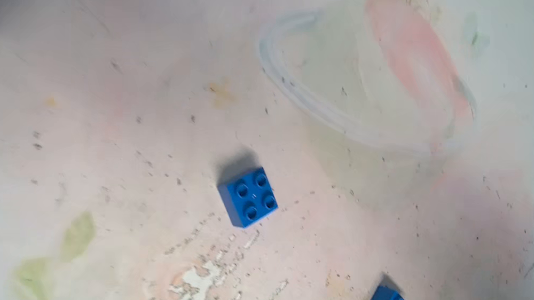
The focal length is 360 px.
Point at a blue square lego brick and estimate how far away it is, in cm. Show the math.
Location: (246, 194)
Endpoints: (226, 207), (271, 189)
Size in pixels = √((271 − 226)² + (207 − 189)²) = 48 px
Real size ≈ 3.5 cm
Depth = focal length × real size / size in pixels = 360 × 3.5 / 48 = 26.2 cm
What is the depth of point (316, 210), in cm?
29.8
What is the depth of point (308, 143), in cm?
29.6
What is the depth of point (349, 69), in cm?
31.5
